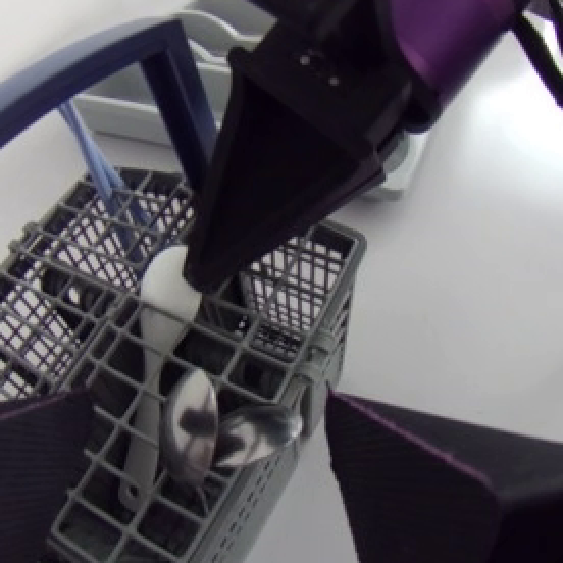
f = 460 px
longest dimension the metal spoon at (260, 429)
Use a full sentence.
The real-world length of the metal spoon at (260, 429) comes to approximately 2.3 centimeters.
